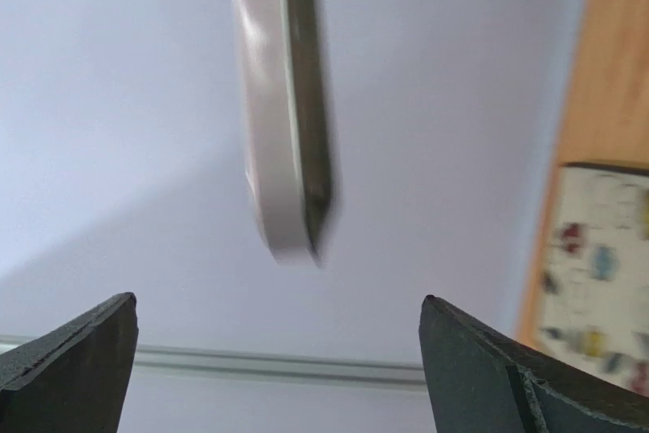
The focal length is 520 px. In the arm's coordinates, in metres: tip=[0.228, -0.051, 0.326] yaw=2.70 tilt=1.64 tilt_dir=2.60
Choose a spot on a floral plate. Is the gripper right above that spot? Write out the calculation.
Floral plate: pixel (622, 278)
Spot straight below the gripper: right of the picture
Gap right in the picture ~ 0.232 m (as if seen from straight overhead; perspective puts the point's pixel left of the landing spot)
Gap up in the picture ~ 0.216 m
Picture right, in the arm's axes = (cos(yaw), sin(yaw)) = (cos(2.70), sin(2.70)) = (-0.904, 0.427)
Picture up, in the arm's axes = (-sin(yaw), cos(yaw)) = (-0.427, -0.904)
Move = gap right * picture right + gap up * picture up = 0.232 * (-0.904, 0.427) + 0.216 * (-0.427, -0.904) = (-0.302, -0.096) m
New position = tip + move = (0.228, -0.051) + (-0.302, -0.096) = (-0.074, -0.147) m
Distance to move = sqrt((-0.302)**2 + (-0.096)**2) = 0.317 m
Lined up (within 0.02 m)? 0.317 >= 0.02, so no
